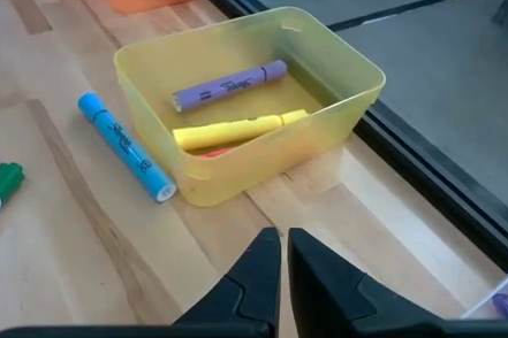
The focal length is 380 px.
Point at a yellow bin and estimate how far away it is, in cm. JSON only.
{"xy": [247, 94], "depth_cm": 36.2}
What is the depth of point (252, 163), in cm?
26.3
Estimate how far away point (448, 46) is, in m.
2.15
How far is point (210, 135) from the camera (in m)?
0.30
